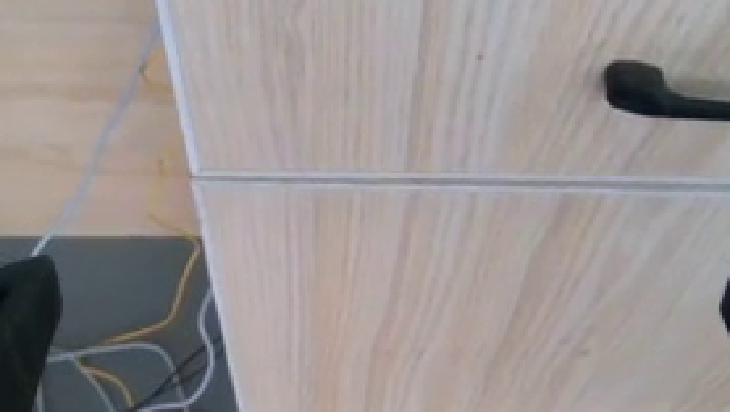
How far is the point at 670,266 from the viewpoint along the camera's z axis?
1.463 ft

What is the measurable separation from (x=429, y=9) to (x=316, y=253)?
0.520ft

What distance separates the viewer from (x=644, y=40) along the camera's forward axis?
0.322m

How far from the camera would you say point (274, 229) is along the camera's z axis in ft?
1.347

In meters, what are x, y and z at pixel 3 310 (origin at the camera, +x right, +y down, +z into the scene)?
(-0.046, 0.013, 0.108)

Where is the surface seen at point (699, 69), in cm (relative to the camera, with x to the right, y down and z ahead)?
(12.3, -4.9, 33.5)

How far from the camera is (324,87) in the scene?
0.336 meters

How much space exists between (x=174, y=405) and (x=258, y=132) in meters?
0.766

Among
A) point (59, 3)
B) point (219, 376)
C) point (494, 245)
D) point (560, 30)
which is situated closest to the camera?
point (560, 30)

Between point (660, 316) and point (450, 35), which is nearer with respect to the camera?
point (450, 35)

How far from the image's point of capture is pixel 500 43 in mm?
321

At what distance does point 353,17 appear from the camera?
0.309 meters

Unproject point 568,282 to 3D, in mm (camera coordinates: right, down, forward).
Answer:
(106, 41, 457)

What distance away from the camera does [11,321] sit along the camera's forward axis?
0.107m

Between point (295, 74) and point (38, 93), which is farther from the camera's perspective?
point (38, 93)

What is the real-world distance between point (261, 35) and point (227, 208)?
0.344ft

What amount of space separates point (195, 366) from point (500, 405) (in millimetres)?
580

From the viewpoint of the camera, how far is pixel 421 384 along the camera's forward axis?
55.8 cm

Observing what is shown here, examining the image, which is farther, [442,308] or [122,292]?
[122,292]

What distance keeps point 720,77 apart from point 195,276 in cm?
89.8

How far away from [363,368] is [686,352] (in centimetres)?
19.6

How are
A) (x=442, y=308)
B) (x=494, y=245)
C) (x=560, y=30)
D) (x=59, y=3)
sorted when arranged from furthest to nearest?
(x=59, y=3) > (x=442, y=308) > (x=494, y=245) > (x=560, y=30)

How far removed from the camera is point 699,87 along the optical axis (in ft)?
1.124
